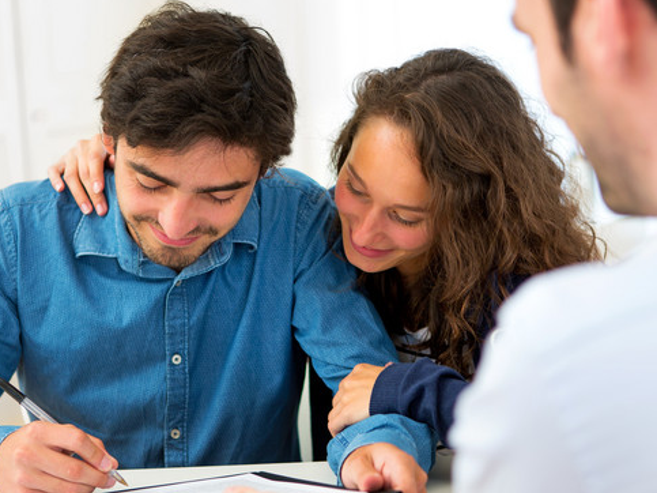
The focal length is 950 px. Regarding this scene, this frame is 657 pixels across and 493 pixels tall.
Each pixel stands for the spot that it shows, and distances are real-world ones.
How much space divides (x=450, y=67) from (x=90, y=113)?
2.70m

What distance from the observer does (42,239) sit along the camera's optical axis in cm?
151

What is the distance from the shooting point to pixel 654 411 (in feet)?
1.93

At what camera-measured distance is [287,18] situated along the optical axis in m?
4.12

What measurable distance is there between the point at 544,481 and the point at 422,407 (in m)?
0.72

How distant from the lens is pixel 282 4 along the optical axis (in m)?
4.12

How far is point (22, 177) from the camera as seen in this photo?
3717mm

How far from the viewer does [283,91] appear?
4.86 feet

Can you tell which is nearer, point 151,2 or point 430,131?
point 430,131

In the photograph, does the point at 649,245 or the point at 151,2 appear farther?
the point at 151,2

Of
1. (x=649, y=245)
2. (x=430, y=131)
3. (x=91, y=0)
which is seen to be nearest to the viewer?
(x=649, y=245)

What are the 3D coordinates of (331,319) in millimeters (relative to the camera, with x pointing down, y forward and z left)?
(118, 1552, -5)

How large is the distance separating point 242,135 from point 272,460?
596mm

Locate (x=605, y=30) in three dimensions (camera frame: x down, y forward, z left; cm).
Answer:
(-15, 68, -20)

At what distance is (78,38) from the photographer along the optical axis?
12.9 ft

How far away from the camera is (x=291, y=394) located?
65.5 inches

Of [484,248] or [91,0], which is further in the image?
[91,0]

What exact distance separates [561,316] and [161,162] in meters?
0.89

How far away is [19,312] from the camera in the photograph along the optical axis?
4.94 feet

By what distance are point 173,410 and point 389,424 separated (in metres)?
0.41

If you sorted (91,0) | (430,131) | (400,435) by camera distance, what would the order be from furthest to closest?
1. (91,0)
2. (430,131)
3. (400,435)

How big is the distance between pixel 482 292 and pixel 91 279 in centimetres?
64

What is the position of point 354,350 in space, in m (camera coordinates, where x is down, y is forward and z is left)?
(0.17, 1.52, -0.04)
